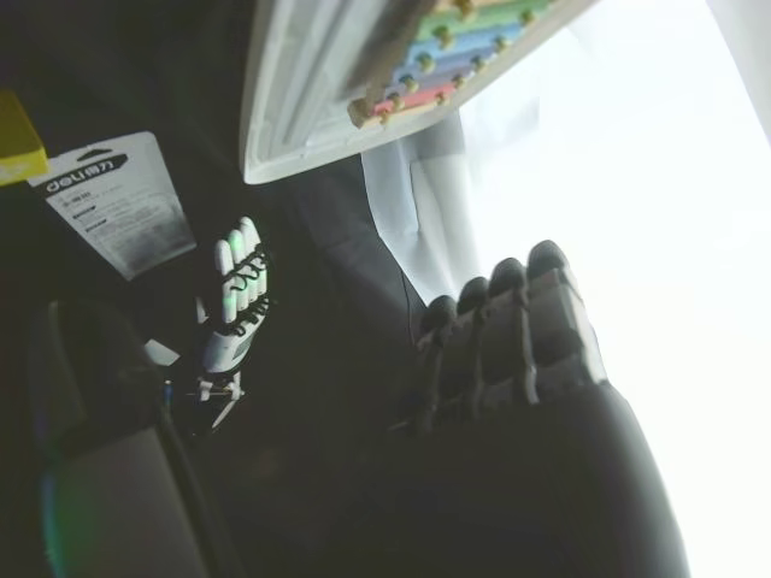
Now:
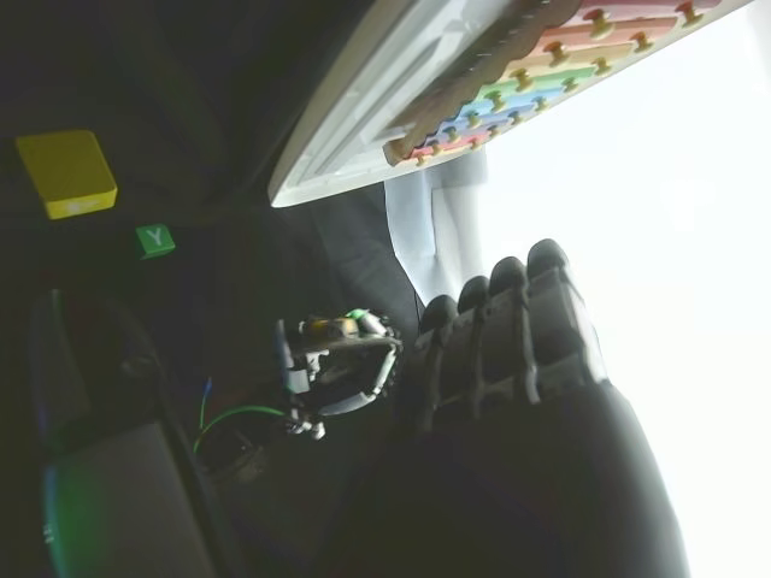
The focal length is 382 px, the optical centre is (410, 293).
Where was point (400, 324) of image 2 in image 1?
[392, 306]
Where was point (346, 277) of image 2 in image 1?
[334, 261]
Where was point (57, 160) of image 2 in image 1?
out of view
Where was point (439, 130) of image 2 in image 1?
[394, 79]
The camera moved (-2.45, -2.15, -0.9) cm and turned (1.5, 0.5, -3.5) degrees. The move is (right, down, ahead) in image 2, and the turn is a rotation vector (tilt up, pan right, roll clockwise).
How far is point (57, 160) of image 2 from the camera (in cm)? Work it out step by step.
Same point in image 1: out of view, so can't triangulate
Depth by eye ≈ 15.3 cm
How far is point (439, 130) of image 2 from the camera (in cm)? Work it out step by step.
Same point in image 1: (394, 79)
Lens distortion: small
With the camera's turn undone = (394, 79) rotated by (-1.5, -0.5, 3.5) degrees = (404, 91)
Parallax in y = 91 - 130 = -39 px
Pixels from centre = 91 - 293 = -202 px
Depth = (focal length · move down - pixels from centre · move ahead) / parallax = (382 · (-2.15) - (-202) · (-0.9)) / (-39) = (-821.3 - 181.8) / (-39) = -1003.1 / (-39) = 25.7 cm
